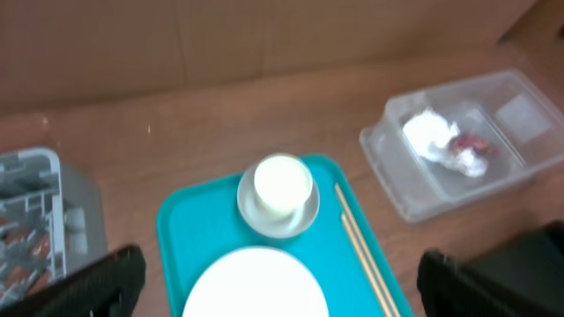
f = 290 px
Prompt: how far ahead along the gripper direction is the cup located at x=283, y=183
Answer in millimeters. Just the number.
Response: 256

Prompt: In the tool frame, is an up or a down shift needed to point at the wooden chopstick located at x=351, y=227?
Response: down

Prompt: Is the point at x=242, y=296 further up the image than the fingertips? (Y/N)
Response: N.

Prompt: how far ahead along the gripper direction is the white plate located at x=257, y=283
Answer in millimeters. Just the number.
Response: 208

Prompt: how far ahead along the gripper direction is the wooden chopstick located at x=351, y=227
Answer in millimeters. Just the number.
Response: 292

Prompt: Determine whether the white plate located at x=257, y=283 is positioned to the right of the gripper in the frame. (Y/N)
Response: N.

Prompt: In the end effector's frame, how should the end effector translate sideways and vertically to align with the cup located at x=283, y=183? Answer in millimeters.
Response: right 1 and down 124

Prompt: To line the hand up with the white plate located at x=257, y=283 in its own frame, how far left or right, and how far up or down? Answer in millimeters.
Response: left 34 and down 255

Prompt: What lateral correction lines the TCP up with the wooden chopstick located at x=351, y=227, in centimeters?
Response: right 10.9

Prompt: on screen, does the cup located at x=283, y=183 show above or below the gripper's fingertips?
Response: Above.

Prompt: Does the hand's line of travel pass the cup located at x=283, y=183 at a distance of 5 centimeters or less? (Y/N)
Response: N.

